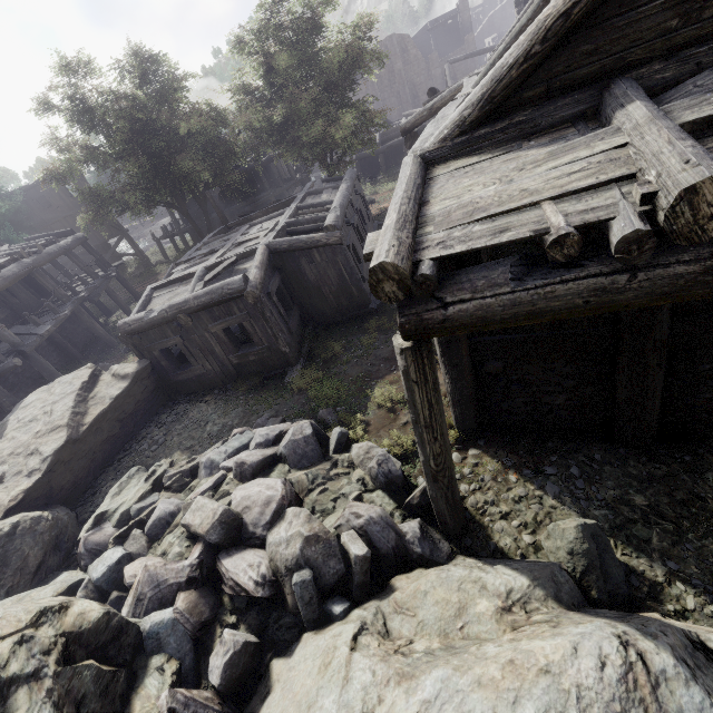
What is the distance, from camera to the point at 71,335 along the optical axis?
1931 cm

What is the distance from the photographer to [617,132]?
3145 mm

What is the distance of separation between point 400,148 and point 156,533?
35.7 m

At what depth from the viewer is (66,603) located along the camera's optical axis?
4328mm

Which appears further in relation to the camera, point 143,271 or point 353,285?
point 143,271

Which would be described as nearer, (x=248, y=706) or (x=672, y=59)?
(x=672, y=59)

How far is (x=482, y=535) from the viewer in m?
5.39

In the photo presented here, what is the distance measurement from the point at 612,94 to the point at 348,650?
629 cm

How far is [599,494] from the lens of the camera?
534 centimetres

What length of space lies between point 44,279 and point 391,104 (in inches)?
2233

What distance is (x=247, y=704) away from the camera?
4.11 metres

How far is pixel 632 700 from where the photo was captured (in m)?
2.51

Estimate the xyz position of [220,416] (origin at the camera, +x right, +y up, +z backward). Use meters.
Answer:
(-3.91, -1.71, -10.22)

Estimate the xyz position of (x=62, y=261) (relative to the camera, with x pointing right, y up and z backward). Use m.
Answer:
(-25.80, 8.37, -31.33)

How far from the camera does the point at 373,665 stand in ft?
11.4

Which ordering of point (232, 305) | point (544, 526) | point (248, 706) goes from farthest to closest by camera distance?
1. point (232, 305)
2. point (544, 526)
3. point (248, 706)

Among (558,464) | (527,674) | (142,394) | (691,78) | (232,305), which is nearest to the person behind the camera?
(527,674)

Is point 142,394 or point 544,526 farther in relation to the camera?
point 142,394

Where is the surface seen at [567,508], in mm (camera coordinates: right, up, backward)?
(3148, -2268, -5316)

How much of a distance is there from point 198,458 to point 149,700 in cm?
481

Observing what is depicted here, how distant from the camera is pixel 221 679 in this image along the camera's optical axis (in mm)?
3963

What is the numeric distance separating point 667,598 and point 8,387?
66.3 feet

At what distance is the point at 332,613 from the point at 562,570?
2761mm
